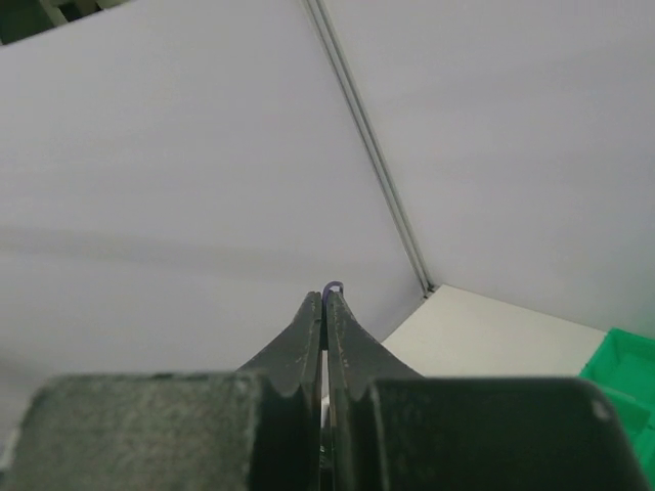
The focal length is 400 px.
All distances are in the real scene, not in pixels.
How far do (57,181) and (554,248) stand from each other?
935mm

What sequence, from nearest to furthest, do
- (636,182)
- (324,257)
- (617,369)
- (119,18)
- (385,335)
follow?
(636,182)
(119,18)
(617,369)
(324,257)
(385,335)

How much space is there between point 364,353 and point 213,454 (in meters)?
0.060

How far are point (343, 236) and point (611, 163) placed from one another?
0.594 metres

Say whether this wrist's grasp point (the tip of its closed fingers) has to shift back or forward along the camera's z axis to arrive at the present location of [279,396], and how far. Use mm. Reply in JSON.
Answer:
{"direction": "back", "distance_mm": 108}

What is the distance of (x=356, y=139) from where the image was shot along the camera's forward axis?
101.1 centimetres

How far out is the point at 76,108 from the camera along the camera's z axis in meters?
0.678

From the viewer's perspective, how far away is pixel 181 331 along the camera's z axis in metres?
0.848

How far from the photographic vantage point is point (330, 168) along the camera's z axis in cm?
98.4

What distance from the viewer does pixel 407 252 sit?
117.5 cm

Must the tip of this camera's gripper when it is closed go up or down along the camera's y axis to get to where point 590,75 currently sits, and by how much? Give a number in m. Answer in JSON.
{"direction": "up", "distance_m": 0.274}

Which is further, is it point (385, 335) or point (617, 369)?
point (385, 335)

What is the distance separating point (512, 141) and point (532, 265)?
0.288 meters

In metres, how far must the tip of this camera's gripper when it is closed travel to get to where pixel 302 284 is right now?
0.853

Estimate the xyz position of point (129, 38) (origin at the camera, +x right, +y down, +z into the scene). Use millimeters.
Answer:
(-354, -378, 701)

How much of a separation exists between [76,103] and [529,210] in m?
0.858

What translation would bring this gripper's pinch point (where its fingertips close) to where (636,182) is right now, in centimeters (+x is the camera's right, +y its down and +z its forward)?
(47.7, -12.4, 46.2)

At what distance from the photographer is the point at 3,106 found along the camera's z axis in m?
0.626

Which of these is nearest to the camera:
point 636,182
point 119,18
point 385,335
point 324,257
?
point 636,182

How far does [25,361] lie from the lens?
702 millimetres

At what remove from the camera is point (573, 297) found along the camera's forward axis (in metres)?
0.830

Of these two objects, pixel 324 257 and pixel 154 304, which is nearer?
pixel 154 304

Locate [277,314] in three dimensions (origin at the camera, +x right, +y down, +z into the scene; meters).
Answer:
(-0.124, 0.154, 0.972)

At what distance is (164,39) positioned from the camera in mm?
732

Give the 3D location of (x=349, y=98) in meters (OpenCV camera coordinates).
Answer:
(0.051, -0.373, 0.975)

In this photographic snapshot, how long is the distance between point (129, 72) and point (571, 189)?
81.6 centimetres

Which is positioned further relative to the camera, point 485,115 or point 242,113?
point 242,113
